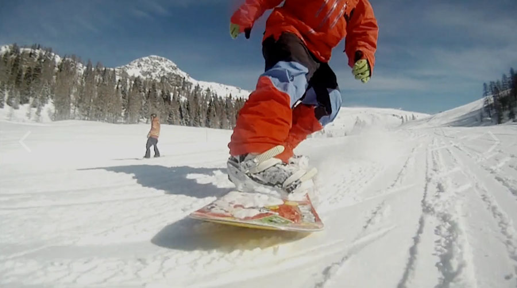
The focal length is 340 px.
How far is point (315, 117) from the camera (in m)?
1.120
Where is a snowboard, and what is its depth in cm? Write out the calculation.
Location: (262, 212)
Edge pixels: (191, 213), (318, 216)
Apparent size = √((318 − 191)² + (216 − 213)²) = 127 px
Real size ≈ 35.9 cm
Depth = focal length × real size / apparent size = 340 × 35.9 / 127 = 96.1 cm
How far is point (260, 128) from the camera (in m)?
1.003
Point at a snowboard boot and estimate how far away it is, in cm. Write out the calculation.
Location: (269, 173)
Edge pixels: (227, 166), (311, 178)
Apparent size = √((311 − 227)² + (178 − 166)²) = 85 px
Real size ≈ 25.1 cm
Depth = focal length × real size / apparent size = 340 × 25.1 / 85 = 100.4 cm
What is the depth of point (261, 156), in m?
1.004
